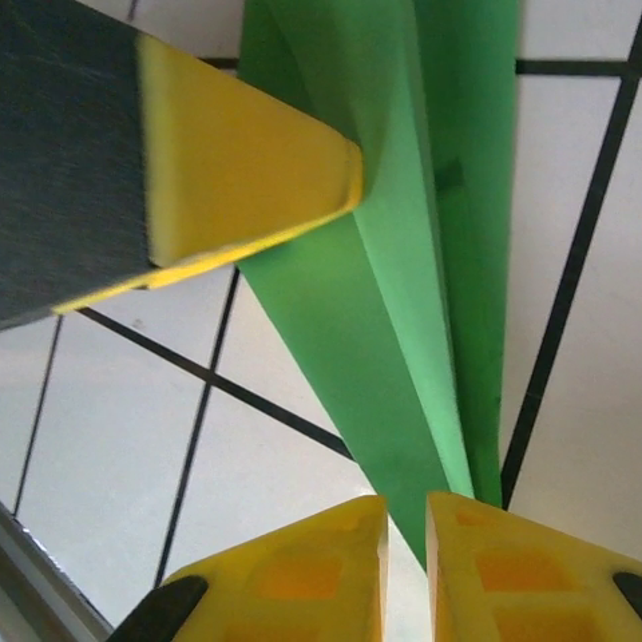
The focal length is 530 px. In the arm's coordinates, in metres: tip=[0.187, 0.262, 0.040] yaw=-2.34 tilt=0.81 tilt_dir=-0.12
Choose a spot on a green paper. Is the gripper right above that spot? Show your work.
Green paper: at (467, 36)
Going straight down, the gripper lands at: (473, 498)
Gap right in the picture ≈ 0.006 m
Gap up in the picture ≈ 0.106 m
Picture right, in the arm's axes = (cos(yaw), sin(yaw)) = (cos(-2.34), sin(-2.34)) = (-0.696, -0.718)
Picture up, in the arm's axes = (-sin(yaw), cos(yaw)) = (0.718, -0.696)
Move = gap right × picture right + gap up × picture up = 0.006 × (-0.696, -0.718) + 0.106 × (0.718, -0.696) = (0.072, -0.078) m
Goal = tip + move = (0.187, 0.262) + (0.072, -0.078) = (0.259, 0.184) m
Distance to move = √(0.072² + (-0.078)²) = 0.106 m
Lined up (within 0.02 m)? 0.106 ≥ 0.02, so no
